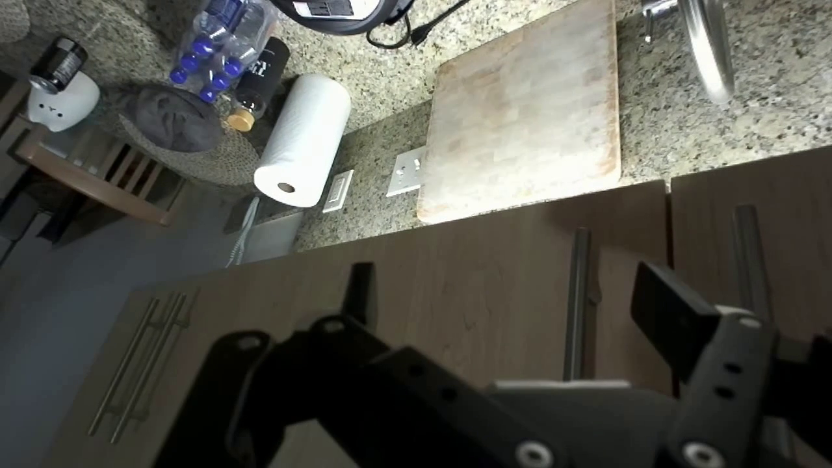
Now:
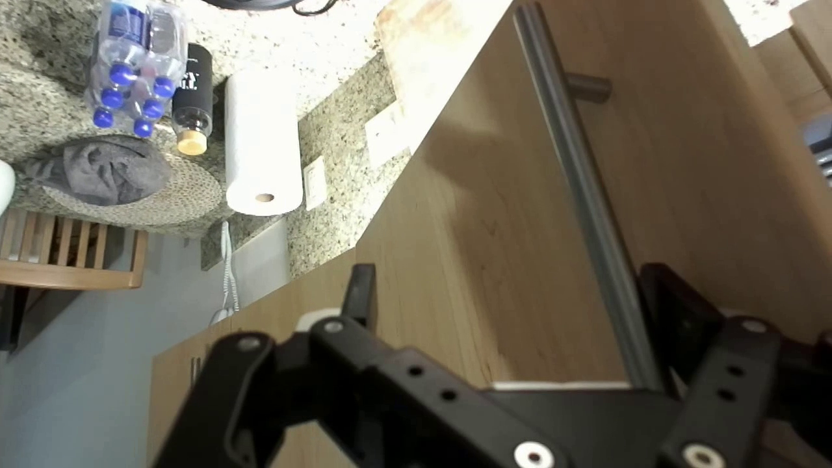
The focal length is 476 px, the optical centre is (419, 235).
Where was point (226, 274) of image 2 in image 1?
[238, 242]
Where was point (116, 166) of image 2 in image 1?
[177, 117]
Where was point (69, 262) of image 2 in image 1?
[119, 184]
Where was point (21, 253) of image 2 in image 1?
[86, 162]
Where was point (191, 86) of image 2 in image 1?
[260, 72]
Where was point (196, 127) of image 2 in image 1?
[249, 108]
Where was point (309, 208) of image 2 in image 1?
[325, 211]
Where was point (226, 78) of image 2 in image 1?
[297, 76]
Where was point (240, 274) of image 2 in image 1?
[250, 247]
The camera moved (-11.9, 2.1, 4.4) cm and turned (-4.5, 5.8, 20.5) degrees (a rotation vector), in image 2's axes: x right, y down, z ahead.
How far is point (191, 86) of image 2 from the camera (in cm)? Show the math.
Same point in image 1: (260, 72)
Lens distortion: small
With the camera's turn undone = (260, 72) rotated by (4.5, -5.8, -20.5) degrees = (142, 102)
Parallax in x = 142 − 191 = -49 px
Pixels from centre = 142 − 419 = -277 px
Depth = (focal length × move right − pixels from centre × move ahead) ÷ parallax = (476 × (-11.9) − (-277) × 4.4) ÷ (-49) = (-5664.4 − (-1218.8)) ÷ (-49) = -4445.6 ÷ (-49) = 90.7 cm
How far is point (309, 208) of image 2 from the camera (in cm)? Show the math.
Same point in image 1: (325, 211)
Lens distortion: small
With the camera's turn undone = (325, 211) rotated by (4.5, -5.8, -20.5) degrees = (265, 217)
Parallax in x = 265 − 309 = -44 px
Pixels from centre = 265 − 419 = -154 px
Depth = (focal length × move right − pixels from centre × move ahead) ÷ parallax = (476 × (-11.9) − (-154) × 4.4) ÷ (-44) = (-5664.4 − (-677.6)) ÷ (-44) = -4986.8 ÷ (-44) = 113.3 cm
